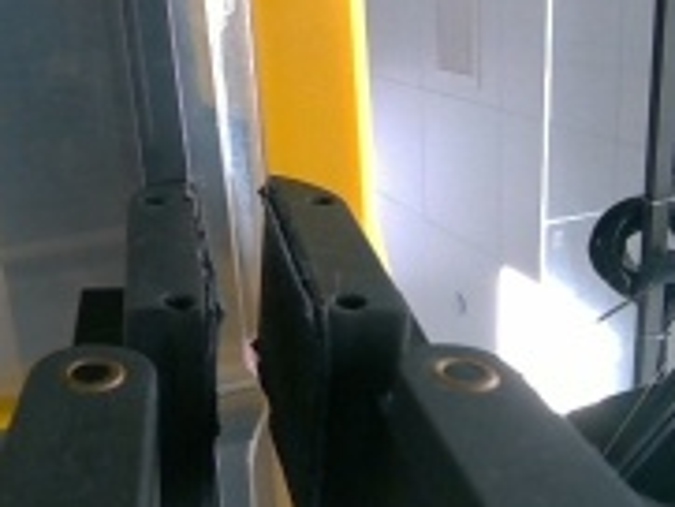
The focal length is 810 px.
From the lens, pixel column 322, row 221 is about 9.1cm away.
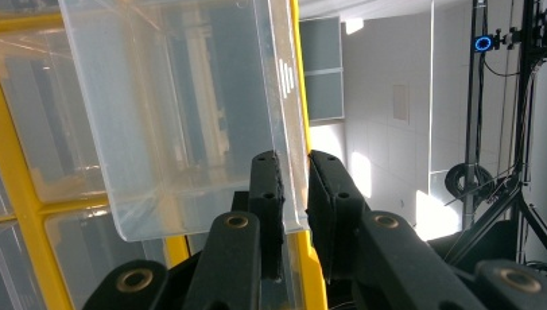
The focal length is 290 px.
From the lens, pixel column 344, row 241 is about 8.1cm away.
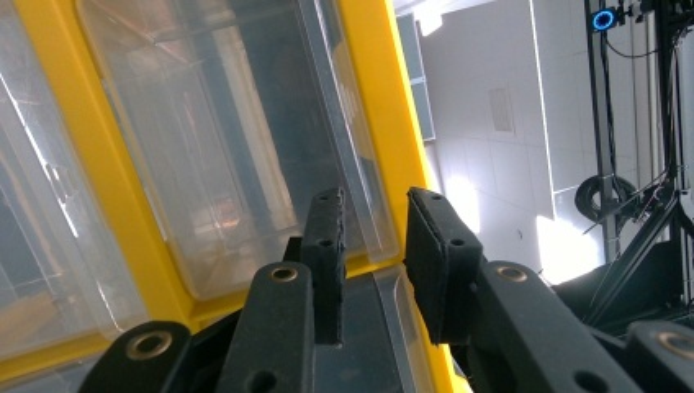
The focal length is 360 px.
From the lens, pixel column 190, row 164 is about 11.6cm away.
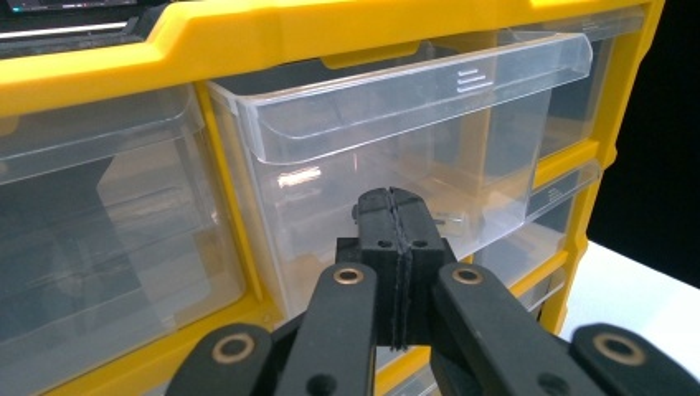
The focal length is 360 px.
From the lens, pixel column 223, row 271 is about 12.8cm away.
